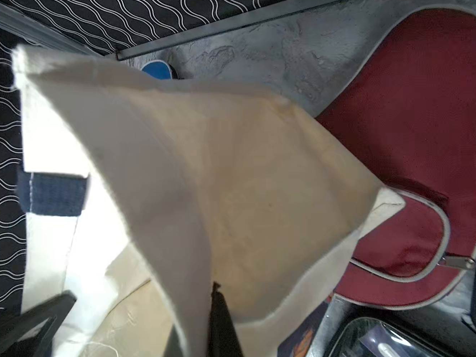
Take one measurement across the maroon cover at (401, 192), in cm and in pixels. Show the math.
Real size ≈ 27.7 cm
Edges: (396, 309), (409, 16)
Apparent size = √((409 - 396)² + (309 - 16)²) = 293 px
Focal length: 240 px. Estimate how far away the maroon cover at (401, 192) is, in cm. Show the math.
Distance from the camera = focal length · real size / apparent size = 240 · 27.7 / 293 = 22.7 cm
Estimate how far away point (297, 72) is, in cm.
33.5
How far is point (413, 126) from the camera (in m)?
0.24
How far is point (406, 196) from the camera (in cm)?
22.7
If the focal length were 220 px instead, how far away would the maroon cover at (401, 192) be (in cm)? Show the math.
Distance from the camera = focal length · real size / apparent size = 220 · 27.7 / 293 = 20.8 cm
